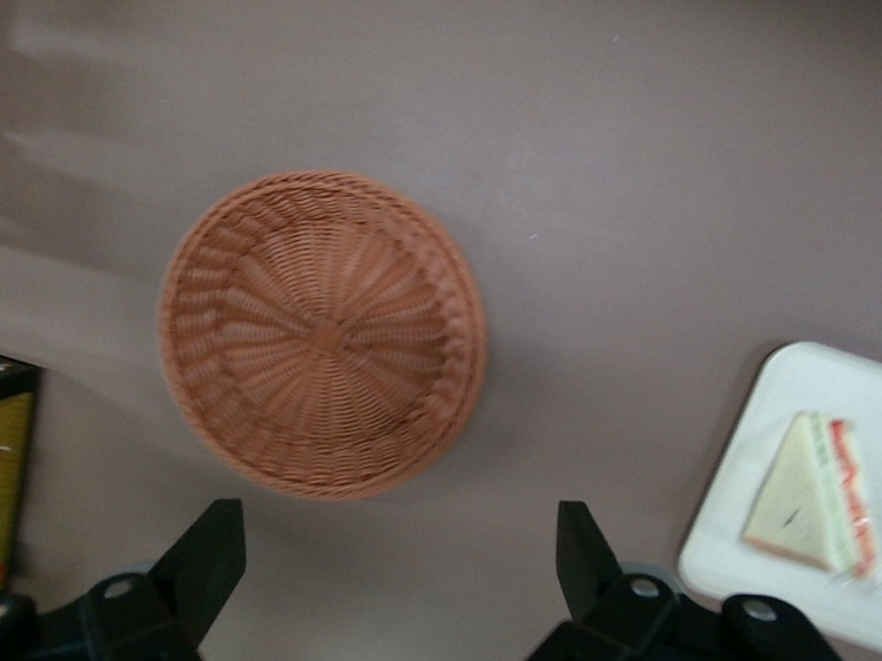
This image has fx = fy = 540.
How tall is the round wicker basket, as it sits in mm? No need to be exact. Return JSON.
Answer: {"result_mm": 57}
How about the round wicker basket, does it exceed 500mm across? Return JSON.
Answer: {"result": false}
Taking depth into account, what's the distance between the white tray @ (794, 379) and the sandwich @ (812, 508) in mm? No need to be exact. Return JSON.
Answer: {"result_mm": 132}
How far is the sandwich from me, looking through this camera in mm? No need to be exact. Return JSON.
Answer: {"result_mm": 514}
